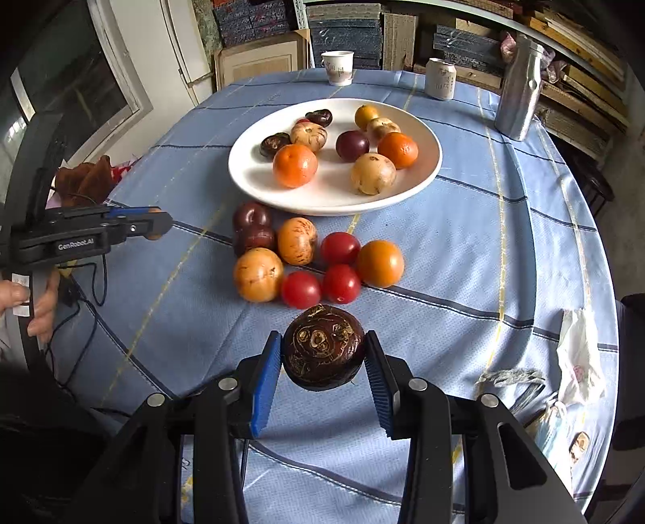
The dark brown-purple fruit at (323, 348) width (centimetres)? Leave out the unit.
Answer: 3.8
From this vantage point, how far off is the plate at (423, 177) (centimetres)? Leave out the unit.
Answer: 22.3
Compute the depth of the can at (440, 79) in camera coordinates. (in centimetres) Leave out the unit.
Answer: 34.1
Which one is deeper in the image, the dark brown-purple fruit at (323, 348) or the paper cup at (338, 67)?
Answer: paper cup
